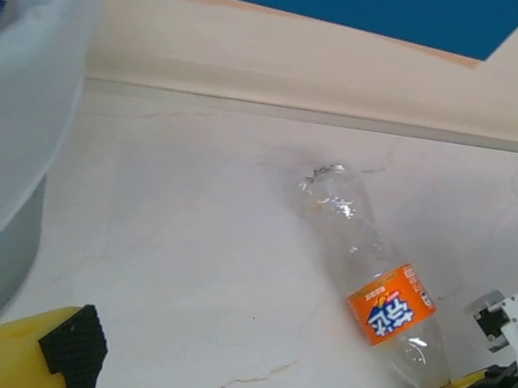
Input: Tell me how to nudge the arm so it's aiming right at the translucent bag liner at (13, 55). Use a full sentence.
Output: The horizontal and vertical correction to target the translucent bag liner at (13, 55) is 3.6 inches to the left and 1.6 inches up.
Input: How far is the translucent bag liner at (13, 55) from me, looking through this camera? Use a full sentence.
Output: The camera is separated from the translucent bag liner at (13, 55) by 5.3 inches.
